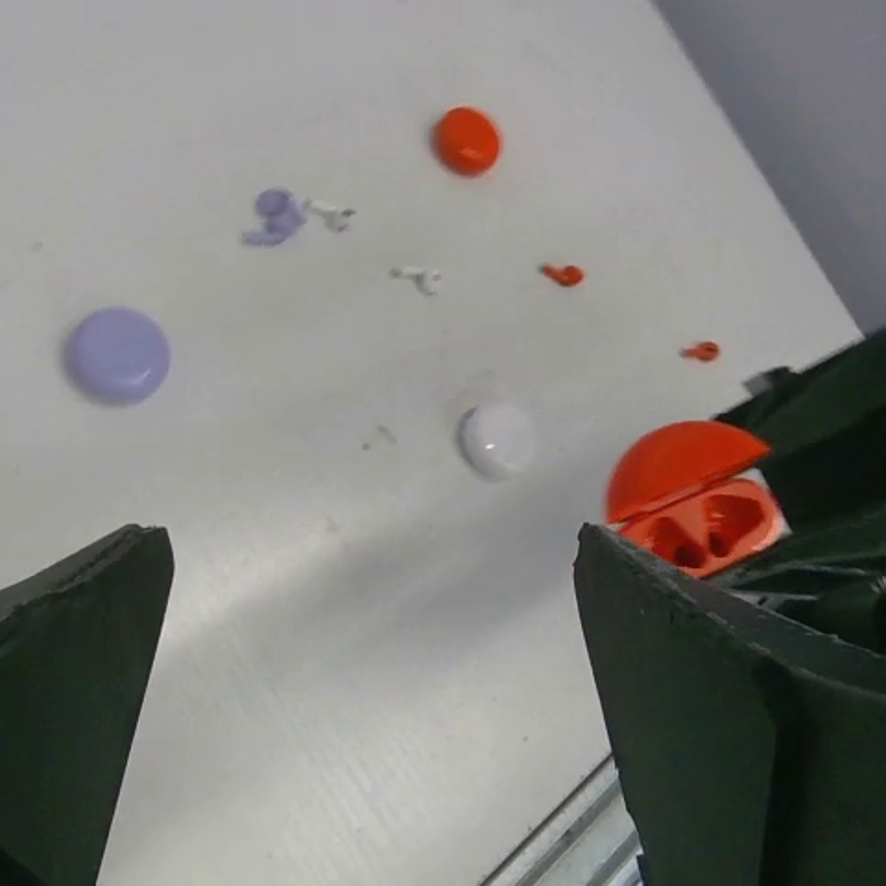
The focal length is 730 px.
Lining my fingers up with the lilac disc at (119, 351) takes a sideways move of 12.8 centimeters left.
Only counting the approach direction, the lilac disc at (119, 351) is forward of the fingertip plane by 18.8 centimeters.
